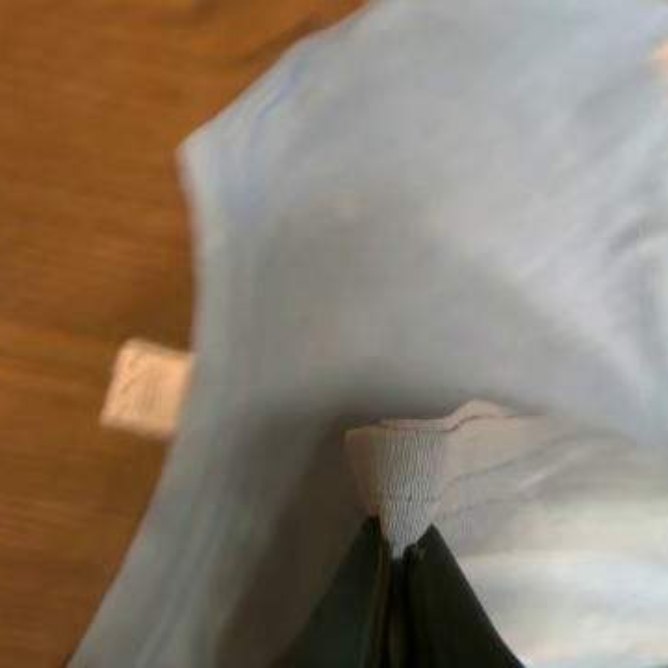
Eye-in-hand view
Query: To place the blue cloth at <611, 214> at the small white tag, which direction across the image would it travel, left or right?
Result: Left
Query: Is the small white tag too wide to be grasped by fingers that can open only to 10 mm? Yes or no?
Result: Yes
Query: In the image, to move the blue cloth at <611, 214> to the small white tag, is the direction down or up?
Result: Down
